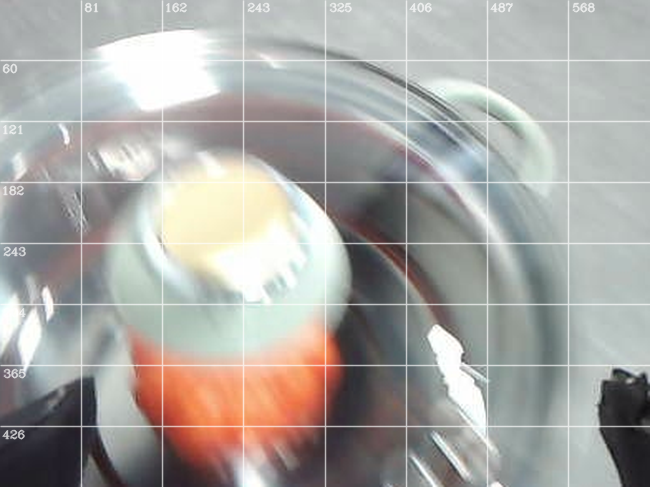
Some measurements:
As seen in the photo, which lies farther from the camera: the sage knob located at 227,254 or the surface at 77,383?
The sage knob located at 227,254

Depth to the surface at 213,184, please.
Approx. 0.223 m

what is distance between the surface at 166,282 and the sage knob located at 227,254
Approx. 0.024 m

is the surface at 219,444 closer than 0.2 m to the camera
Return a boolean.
False

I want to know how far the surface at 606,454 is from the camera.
Approx. 0.391 m

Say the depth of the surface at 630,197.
Approx. 0.465 m

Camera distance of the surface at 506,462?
Approx. 0.255 m

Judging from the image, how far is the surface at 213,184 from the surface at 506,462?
Approx. 0.136 m

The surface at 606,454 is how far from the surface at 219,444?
Approx. 0.220 m

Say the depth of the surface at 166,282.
Approx. 0.226 m

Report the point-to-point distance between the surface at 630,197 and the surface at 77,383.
Approx. 0.414 m

